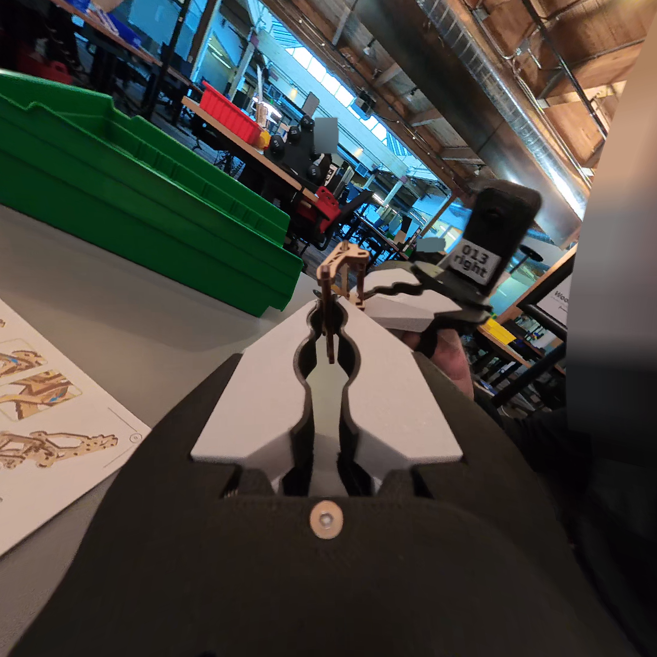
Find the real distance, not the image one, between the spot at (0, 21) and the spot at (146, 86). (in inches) ~78.8 in.
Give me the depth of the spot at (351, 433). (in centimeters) ~7.0 cm.
